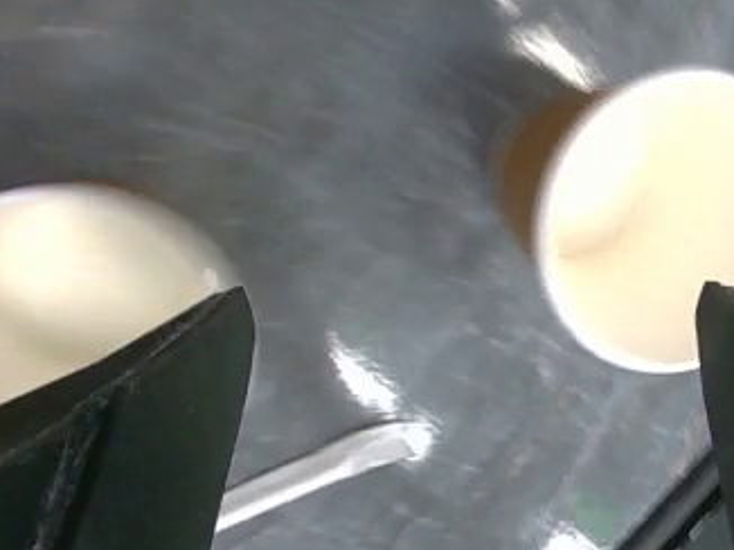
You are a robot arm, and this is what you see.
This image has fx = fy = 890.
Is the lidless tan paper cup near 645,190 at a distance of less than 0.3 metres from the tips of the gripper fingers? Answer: yes
